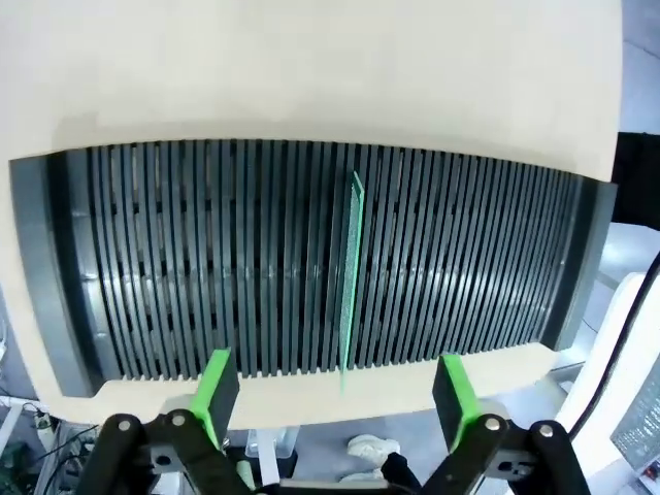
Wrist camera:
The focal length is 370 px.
the spot at pixel (210, 308) depth from viewpoint: 249 millimeters
front-most of the spot at pixel (574, 255), the spot at pixel (474, 58): the spot at pixel (474, 58)
closest between the spot at pixel (464, 198) and the spot at pixel (460, 391): the spot at pixel (460, 391)
sensor-to-spot at pixel (447, 202) distance: 264 millimeters
the spot at pixel (310, 98) camera distance: 233 millimeters
